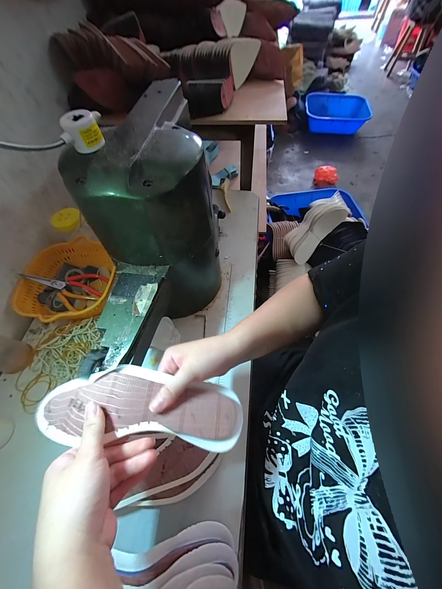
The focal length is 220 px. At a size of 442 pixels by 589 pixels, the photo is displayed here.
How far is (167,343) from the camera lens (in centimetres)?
48.5

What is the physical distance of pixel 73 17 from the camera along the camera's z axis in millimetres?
592

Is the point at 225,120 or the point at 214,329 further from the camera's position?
the point at 225,120

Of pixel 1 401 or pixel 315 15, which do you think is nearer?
pixel 1 401

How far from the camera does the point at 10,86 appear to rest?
0.456 metres

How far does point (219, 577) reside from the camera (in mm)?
290

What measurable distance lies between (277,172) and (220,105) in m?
1.431

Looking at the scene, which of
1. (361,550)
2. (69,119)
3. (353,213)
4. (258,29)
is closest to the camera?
(361,550)

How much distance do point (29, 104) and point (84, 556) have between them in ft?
2.514

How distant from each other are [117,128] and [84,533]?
439mm

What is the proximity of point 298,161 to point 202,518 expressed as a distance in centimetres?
222.9

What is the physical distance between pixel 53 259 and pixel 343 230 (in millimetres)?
981

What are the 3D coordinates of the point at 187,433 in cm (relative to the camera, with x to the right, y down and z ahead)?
(-4.1, 16.6, 26.6)

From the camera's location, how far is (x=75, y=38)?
499 millimetres

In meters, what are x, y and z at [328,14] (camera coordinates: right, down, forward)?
(0.820, -2.130, 1.694)

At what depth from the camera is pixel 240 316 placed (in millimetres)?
525

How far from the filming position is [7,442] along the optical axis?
0.394 meters

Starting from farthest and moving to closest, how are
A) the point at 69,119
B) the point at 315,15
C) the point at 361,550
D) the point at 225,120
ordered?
the point at 315,15
the point at 225,120
the point at 69,119
the point at 361,550

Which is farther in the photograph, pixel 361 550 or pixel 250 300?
pixel 250 300

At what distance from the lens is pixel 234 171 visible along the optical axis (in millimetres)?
1143

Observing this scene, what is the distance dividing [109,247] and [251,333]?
0.264m

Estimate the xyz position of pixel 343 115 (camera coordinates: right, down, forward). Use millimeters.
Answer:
(1009, -1482, 1842)

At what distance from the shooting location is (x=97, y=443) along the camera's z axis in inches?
8.63
